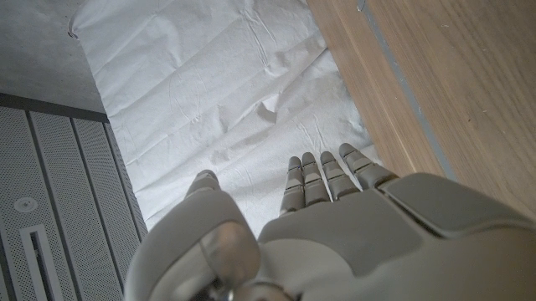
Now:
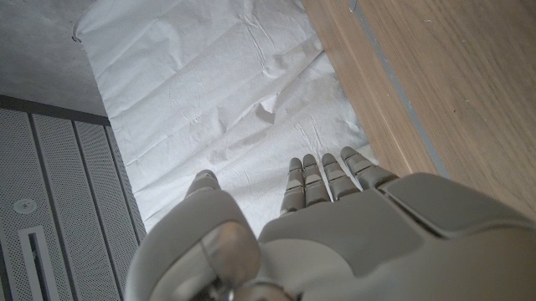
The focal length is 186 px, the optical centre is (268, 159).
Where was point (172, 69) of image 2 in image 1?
[172, 67]
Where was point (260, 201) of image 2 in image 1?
[262, 202]
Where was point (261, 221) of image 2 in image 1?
[263, 222]
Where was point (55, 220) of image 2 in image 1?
[56, 218]
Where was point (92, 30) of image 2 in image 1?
[88, 26]
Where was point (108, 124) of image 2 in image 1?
[107, 122]
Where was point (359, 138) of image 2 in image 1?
[363, 138]
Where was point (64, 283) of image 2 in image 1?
[67, 280]
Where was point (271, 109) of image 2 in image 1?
[273, 109]
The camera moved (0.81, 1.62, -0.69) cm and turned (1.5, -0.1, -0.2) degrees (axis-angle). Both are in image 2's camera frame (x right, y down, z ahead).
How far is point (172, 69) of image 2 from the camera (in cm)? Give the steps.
In image 1: (172, 67)
Lens distortion: small, but non-square pixels can throw off triangulation
Depth ≈ 71.8 cm
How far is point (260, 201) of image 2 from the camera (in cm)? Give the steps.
In image 1: (262, 202)
Lens distortion: small
Corrected for the turn = (262, 202) rotated by (-1.5, 0.1, 0.2) degrees = (262, 207)
Shift in y = 207 − 201 = 6 px, too small to triangulate
Depth ≈ 59.4 cm
